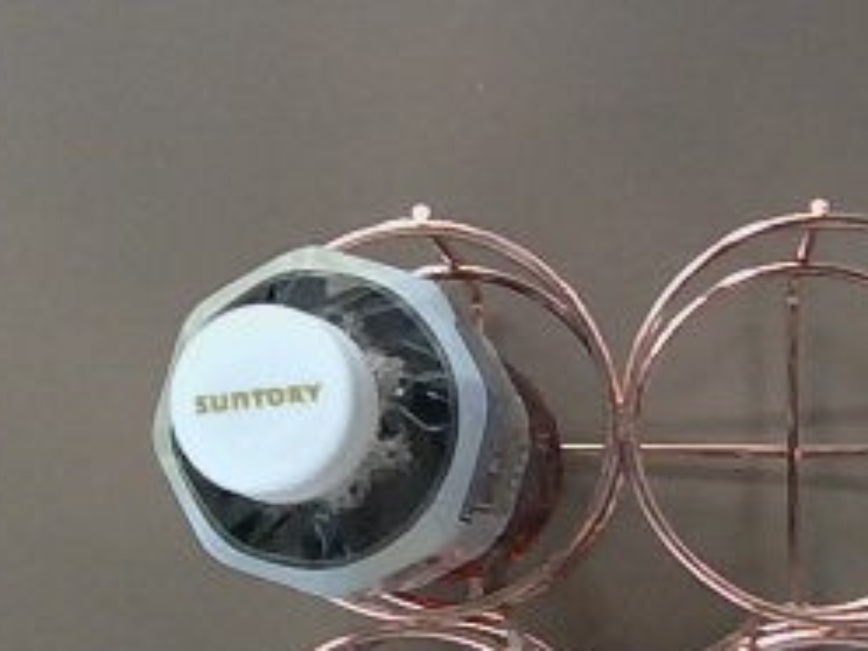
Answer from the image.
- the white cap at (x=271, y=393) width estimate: 3 centimetres
